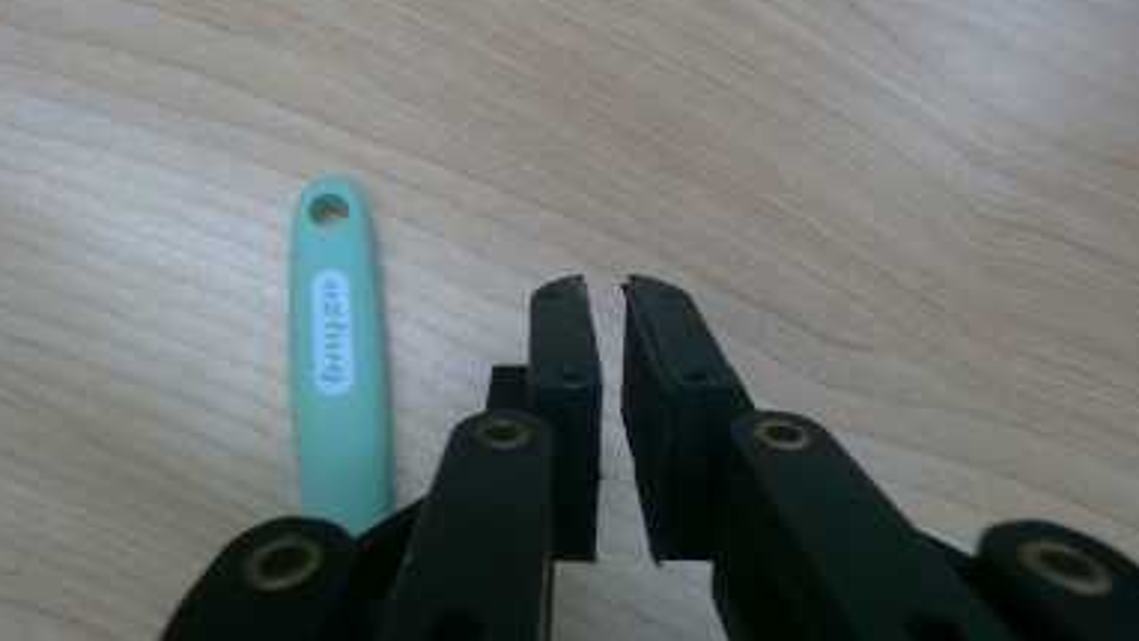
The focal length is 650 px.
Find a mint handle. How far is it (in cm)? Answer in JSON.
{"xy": [335, 365], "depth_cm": 12.1}
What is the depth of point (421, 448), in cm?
12.5
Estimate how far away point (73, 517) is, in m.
0.113
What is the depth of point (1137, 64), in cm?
18.7
